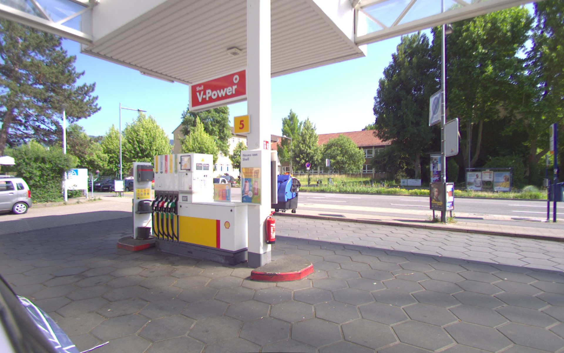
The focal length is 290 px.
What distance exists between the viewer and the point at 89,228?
9.23 metres

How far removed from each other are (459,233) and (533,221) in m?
4.86

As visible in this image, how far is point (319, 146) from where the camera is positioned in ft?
122

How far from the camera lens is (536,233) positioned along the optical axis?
7.76 metres

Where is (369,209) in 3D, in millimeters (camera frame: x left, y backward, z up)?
(-4510, -14413, -1638)

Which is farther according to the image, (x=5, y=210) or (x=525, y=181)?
(x=525, y=181)

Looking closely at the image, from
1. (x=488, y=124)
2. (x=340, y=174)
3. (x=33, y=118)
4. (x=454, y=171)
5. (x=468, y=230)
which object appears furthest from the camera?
(x=340, y=174)

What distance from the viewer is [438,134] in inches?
1681

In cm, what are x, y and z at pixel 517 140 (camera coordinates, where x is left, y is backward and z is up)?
(-3096, -3785, 434)

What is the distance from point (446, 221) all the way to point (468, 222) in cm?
94

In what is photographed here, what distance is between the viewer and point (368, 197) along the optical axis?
2282 centimetres

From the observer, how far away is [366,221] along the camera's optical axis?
30.3ft

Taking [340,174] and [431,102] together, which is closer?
[431,102]

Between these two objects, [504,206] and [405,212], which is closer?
[405,212]

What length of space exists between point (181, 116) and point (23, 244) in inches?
2433

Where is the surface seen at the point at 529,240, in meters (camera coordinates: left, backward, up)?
(-5.67, -6.61, -1.42)

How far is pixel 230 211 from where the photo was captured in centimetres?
490

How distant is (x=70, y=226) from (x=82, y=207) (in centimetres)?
726

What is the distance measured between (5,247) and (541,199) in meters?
26.3

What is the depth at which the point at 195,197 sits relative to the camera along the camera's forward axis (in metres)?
5.54

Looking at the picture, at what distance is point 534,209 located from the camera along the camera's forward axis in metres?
15.3

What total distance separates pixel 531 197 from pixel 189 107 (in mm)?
23032

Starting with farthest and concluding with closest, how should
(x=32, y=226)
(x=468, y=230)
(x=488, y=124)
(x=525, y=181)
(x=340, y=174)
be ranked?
1. (x=340, y=174)
2. (x=488, y=124)
3. (x=525, y=181)
4. (x=32, y=226)
5. (x=468, y=230)
